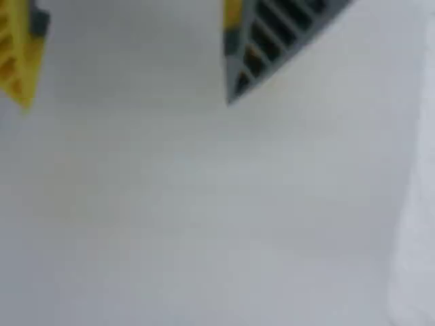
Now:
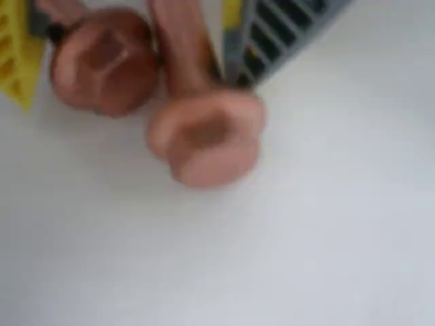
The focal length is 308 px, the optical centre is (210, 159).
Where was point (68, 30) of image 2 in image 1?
out of view
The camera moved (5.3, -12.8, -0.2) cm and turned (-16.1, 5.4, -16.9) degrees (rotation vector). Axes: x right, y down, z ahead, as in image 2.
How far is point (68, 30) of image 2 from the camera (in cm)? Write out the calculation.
In image 1: out of view, so can't triangulate
Depth by eye ≈ 9.9 cm
